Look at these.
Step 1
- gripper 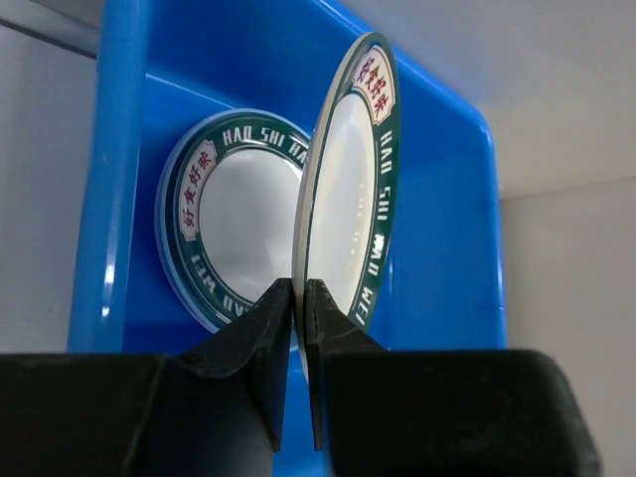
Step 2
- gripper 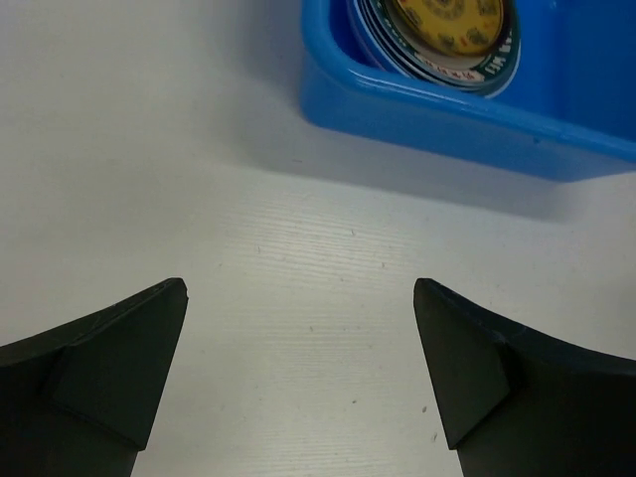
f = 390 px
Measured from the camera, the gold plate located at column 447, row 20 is 37.6cm away.
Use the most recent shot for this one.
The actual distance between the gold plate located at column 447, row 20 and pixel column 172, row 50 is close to 26.0cm.
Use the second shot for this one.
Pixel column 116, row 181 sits 29.4cm from the camera.
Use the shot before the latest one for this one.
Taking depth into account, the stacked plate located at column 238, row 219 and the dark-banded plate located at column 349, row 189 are 10.1cm apart.
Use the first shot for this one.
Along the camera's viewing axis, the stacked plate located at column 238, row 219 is 29.2cm out.
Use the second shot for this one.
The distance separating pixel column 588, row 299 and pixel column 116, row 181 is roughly 49.0cm.
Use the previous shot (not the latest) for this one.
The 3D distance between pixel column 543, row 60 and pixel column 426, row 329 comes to 28.2cm.
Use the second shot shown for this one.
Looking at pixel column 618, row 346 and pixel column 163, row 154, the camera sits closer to pixel column 163, row 154.
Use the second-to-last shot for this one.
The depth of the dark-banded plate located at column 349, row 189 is 23.0cm.
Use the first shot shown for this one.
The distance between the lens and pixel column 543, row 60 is 32.3cm.
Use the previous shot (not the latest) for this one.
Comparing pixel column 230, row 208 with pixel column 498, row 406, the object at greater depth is pixel column 230, row 208.
